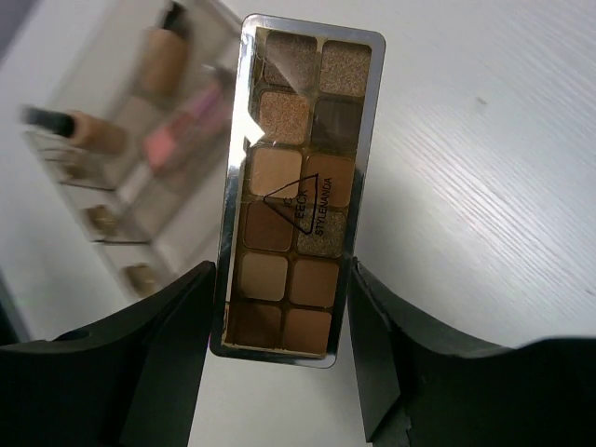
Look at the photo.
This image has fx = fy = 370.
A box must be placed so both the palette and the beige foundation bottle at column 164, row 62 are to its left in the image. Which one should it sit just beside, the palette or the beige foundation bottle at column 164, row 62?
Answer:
The palette.
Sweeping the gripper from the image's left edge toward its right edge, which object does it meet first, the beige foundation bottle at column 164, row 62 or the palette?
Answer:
The beige foundation bottle.
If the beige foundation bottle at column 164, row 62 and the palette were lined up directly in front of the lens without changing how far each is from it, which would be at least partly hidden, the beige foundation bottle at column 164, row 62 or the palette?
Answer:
The beige foundation bottle.
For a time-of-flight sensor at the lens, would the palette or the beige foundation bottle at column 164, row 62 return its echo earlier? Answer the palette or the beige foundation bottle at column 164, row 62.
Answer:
The palette.
